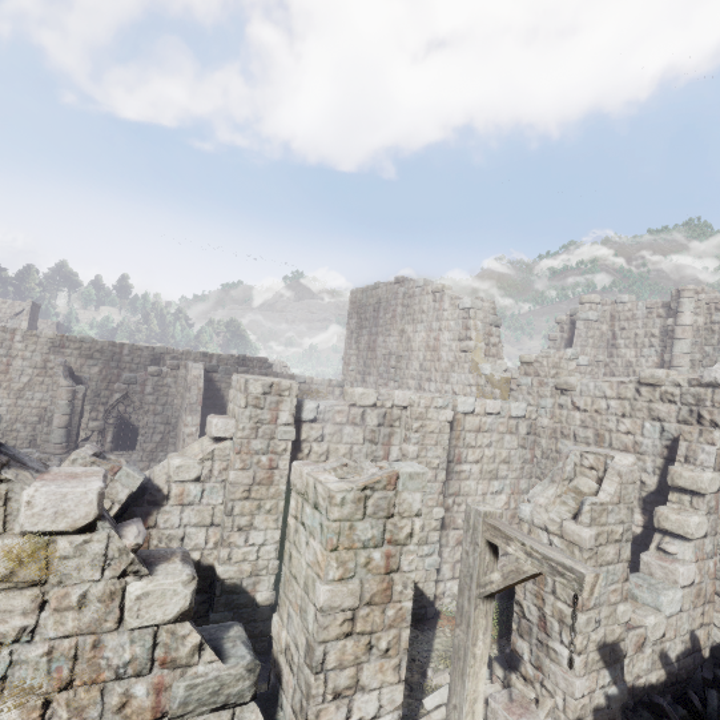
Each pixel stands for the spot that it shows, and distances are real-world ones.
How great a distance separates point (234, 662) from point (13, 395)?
2373 cm

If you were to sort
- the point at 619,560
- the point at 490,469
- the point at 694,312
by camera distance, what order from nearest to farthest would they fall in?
the point at 619,560, the point at 490,469, the point at 694,312

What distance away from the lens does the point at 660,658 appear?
28.8ft

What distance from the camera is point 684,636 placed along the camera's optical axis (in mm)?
9210

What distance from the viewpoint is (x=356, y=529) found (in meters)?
5.05

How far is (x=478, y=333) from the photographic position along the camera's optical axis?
59.7 ft

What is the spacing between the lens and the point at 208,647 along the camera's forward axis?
15.1 ft

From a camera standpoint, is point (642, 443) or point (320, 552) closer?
point (320, 552)

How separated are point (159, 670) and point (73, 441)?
1918cm

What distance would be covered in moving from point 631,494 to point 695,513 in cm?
355

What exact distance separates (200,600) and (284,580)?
480 centimetres

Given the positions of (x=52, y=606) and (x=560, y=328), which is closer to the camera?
(x=52, y=606)

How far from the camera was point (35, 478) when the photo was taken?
4.01 meters

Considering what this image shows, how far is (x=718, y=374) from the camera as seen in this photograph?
410 inches

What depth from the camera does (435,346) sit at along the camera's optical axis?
65.9ft

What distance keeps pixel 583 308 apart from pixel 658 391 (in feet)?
41.0

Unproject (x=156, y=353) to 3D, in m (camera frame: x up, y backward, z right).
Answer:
(0.41, -25.13, -12.10)

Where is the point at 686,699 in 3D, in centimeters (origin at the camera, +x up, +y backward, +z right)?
(-669, -879, 643)

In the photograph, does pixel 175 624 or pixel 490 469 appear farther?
pixel 490 469

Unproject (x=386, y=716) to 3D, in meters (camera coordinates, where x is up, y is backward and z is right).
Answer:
(-4.29, -5.31, 0.32)

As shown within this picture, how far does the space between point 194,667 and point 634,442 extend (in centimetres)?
1193

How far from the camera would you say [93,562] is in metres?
4.05

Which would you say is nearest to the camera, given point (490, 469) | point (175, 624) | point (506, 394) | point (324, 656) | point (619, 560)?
point (175, 624)
